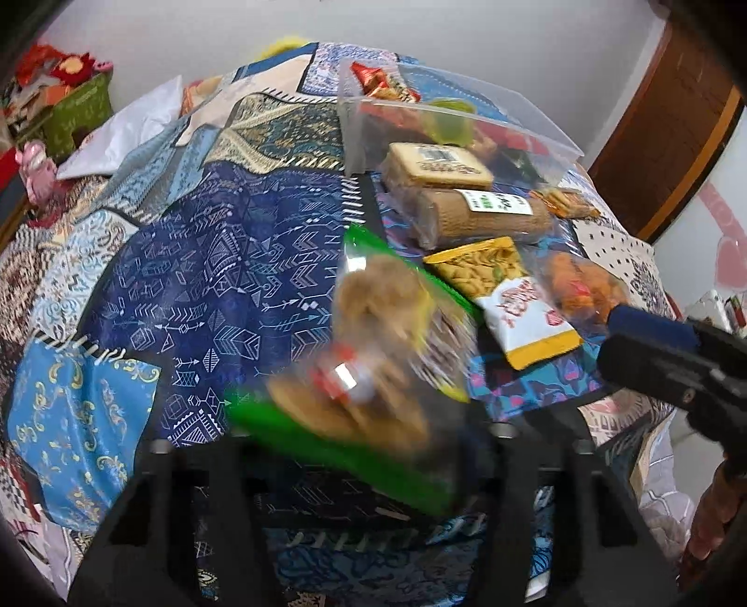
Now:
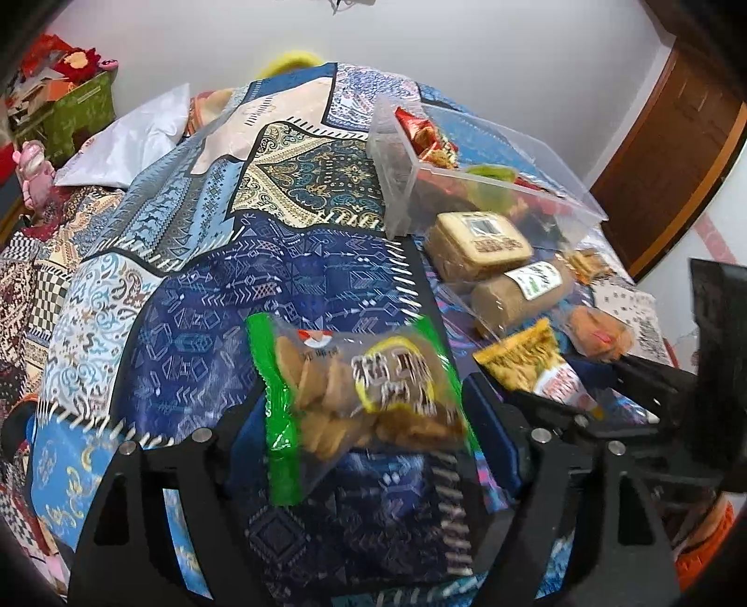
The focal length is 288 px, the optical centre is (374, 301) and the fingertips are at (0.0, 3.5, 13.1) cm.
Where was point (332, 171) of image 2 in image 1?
[300, 127]
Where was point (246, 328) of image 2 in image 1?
[200, 250]
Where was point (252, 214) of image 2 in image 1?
[219, 163]
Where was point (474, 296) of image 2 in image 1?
[418, 210]
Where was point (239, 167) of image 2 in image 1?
[216, 133]
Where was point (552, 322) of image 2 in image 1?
[516, 242]
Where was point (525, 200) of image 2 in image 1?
[488, 134]
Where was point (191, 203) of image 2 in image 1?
[174, 168]
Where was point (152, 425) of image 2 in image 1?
[112, 341]
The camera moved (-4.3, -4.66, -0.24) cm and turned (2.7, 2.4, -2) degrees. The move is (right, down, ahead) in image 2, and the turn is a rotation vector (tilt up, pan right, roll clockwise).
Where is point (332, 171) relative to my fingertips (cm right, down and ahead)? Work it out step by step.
In image 1: (300, 127)
Lens distortion: too large to triangulate
Depth by eye ≈ 27.7 cm
Right of the camera ≈ -4.3 cm
Down from the camera ≈ -13.7 cm
Offset = (right, down, depth) - fingertips = (-4.3, -13.7, 27.7) - (0.0, 3.5, 13.1) = (-4.3, -17.2, 14.6) cm
Between the fingers? no
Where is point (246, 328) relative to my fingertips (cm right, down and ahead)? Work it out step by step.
In image 1: (200, 250)
Lens distortion: too large to triangulate
Depth by eye ≈ 16.4 cm
Right of the camera ≈ -7.9 cm
Down from the camera ≈ 1.6 cm
Offset = (right, down, depth) - fingertips = (-7.9, 1.6, 16.4) - (0.0, 3.5, 13.1) = (-7.9, -1.9, 3.3) cm
Between the fingers? no
